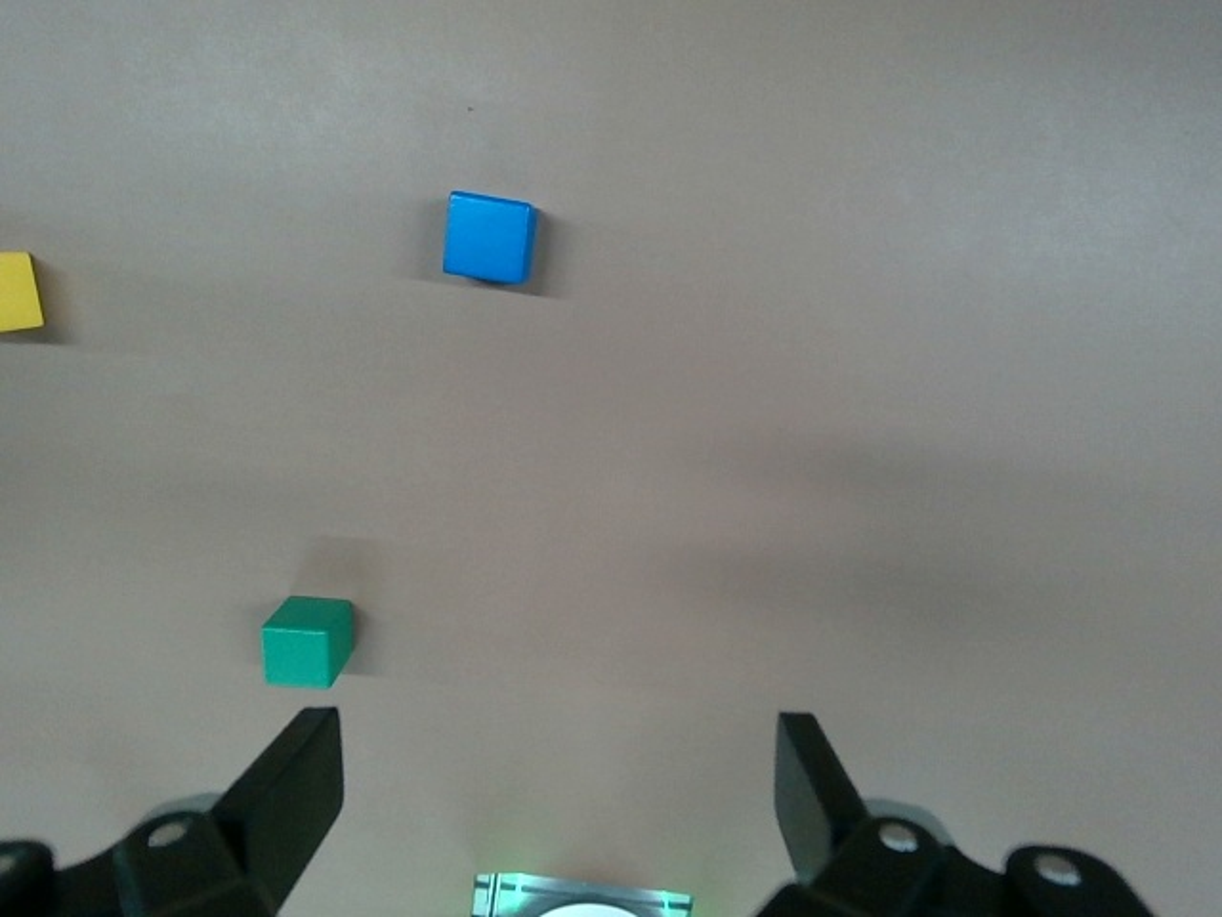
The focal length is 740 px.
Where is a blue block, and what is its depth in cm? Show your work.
Position in the image: (489, 230)
Edge pixels: (447, 233), (531, 243)
Apparent span = sqrt((531 - 447)**2 + (243 - 233)**2) = 85 px
True span ~ 5.2 cm
Distance from the camera = focal length * true span / apparent span = 740 * 5.2 / 85 = 45.3 cm
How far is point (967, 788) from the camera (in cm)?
63.6
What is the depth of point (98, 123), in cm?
47.9
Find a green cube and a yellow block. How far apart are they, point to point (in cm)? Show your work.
Green cube: at (308, 635), depth ~ 53.6 cm
Yellow block: at (20, 291), depth ~ 49.3 cm
Offset in the image plane ~ 29.9 cm
Depth offset = 53.6 - 49.3 = 4.3 cm
Total distance = sqrt(offset in the image plane**2 + depth offset**2) = sqrt(29.9**2 + 4.3**2) = 30.2 cm
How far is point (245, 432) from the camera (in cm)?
54.0
